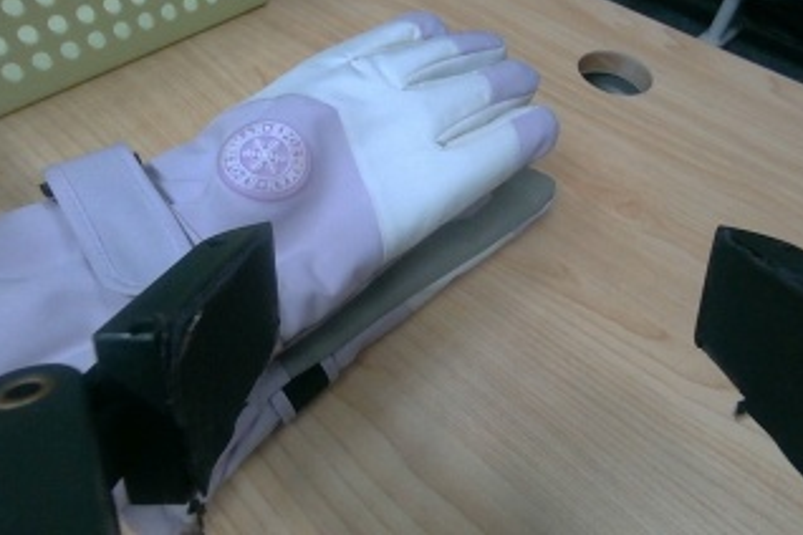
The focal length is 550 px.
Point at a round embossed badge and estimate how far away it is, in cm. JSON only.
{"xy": [266, 162], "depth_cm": 17.9}
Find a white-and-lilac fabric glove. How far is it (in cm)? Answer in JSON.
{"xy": [392, 129], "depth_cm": 20.0}
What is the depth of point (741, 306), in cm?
8.3
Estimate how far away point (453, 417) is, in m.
0.209
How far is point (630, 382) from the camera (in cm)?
22.4
